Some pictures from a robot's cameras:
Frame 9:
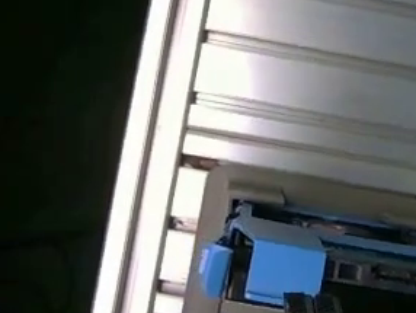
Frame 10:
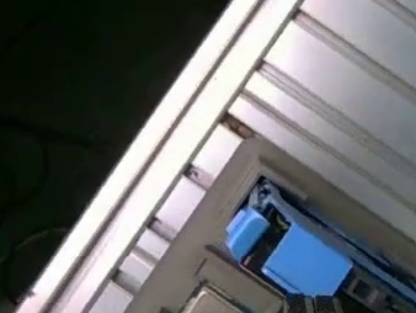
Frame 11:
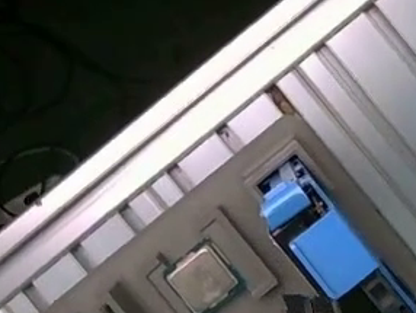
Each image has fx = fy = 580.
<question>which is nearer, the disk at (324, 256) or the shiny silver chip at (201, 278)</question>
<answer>the disk</answer>
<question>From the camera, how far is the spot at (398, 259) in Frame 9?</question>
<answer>about 22.1 cm</answer>
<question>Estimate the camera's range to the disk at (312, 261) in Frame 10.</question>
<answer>about 20.6 cm</answer>
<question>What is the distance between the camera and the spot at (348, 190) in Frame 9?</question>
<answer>about 35.7 cm</answer>
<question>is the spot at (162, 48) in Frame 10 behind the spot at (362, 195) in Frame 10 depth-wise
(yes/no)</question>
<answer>yes</answer>
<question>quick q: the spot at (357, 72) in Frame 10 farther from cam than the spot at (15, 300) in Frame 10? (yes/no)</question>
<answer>no</answer>
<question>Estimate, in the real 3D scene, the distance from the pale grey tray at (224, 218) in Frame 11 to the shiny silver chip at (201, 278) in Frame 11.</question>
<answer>about 3.8 cm</answer>
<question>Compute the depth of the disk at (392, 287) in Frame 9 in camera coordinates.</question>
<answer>about 20.7 cm</answer>
